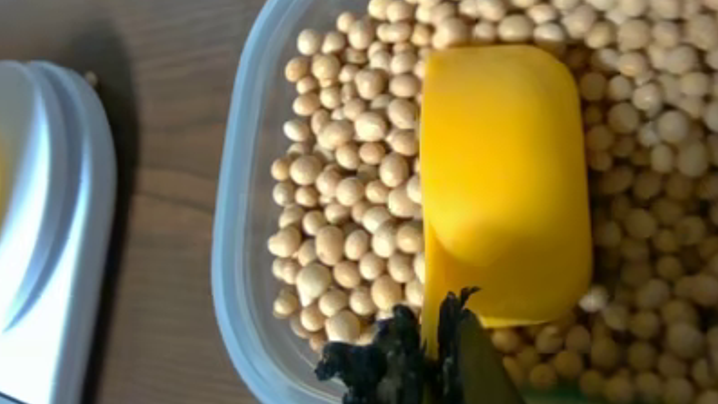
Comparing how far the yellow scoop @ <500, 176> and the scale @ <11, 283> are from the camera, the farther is the scale.
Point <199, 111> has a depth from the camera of 27.3 cm.
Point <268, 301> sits 14.5 cm from the camera.
